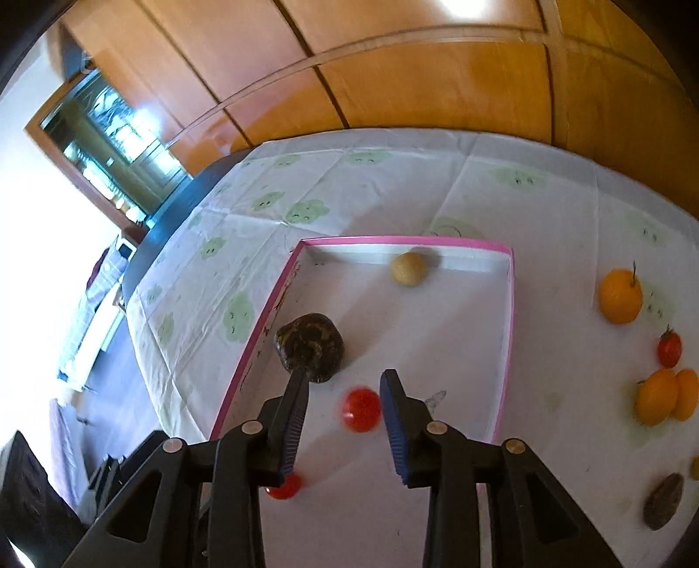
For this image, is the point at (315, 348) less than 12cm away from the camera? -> no
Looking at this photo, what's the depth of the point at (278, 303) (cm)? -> 23.0cm
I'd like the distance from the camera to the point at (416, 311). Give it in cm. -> 19.4cm
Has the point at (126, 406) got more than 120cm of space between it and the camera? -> yes
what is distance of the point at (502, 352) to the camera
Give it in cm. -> 15.2cm
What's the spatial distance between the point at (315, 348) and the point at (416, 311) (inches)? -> 3.1in
